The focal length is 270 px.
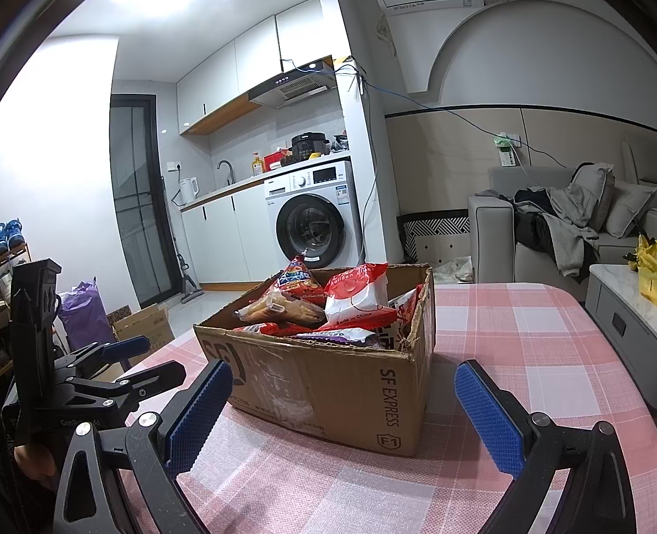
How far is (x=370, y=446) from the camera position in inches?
7.47

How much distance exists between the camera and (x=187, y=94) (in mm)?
2253

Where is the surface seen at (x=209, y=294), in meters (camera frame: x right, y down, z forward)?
(-1.315, 0.281, 2.761)

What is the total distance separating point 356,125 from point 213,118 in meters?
1.568

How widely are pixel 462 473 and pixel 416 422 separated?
6.4 cm

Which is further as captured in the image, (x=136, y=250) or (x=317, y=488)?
(x=136, y=250)

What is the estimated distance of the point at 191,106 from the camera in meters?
2.276

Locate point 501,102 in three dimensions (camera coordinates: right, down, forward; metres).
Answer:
(1.430, -1.447, 1.631)

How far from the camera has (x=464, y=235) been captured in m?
2.172

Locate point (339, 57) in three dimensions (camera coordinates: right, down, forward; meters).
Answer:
(0.064, -1.737, 1.746)

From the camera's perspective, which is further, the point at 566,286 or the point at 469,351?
the point at 566,286

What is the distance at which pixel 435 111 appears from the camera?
197.4 centimetres

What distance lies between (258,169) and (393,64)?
1.660 metres

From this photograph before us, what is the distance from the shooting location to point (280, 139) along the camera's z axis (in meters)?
2.474

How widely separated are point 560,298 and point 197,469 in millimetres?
604

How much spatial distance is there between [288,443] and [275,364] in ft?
0.301

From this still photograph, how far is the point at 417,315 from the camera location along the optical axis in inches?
7.54

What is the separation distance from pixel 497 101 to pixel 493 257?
1.450 metres

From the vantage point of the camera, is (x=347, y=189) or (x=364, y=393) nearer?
(x=364, y=393)

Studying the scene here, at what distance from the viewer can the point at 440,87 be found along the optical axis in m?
1.870

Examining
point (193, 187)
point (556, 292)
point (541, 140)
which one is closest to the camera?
point (556, 292)

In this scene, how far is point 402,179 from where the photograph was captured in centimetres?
232.8

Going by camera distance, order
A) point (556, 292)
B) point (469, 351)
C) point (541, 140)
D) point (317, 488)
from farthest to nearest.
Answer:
point (541, 140), point (556, 292), point (469, 351), point (317, 488)
